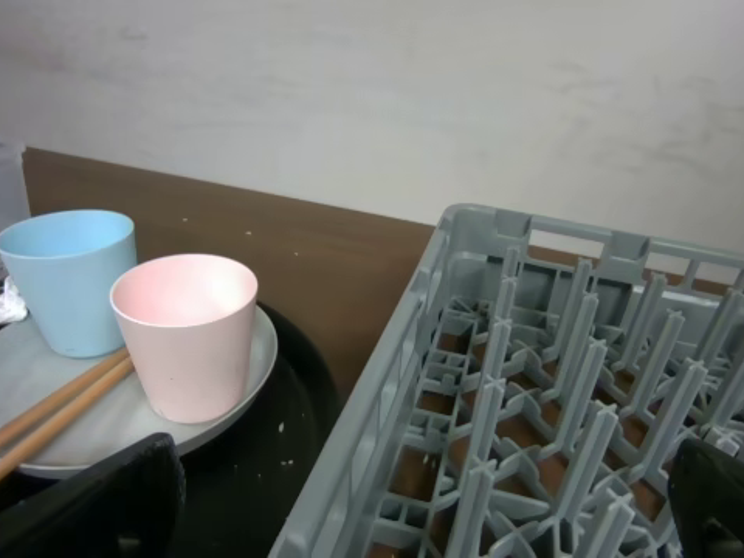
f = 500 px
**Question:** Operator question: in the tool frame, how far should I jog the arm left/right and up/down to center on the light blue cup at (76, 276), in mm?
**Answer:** left 212 mm / down 56 mm

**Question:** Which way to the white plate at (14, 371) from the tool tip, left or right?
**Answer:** left

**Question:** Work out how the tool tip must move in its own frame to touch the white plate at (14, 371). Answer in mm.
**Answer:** left 265 mm / down 119 mm / forward 196 mm

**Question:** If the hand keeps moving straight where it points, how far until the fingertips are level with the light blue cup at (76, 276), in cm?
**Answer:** 20.6 cm

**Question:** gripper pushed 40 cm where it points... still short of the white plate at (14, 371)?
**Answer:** no

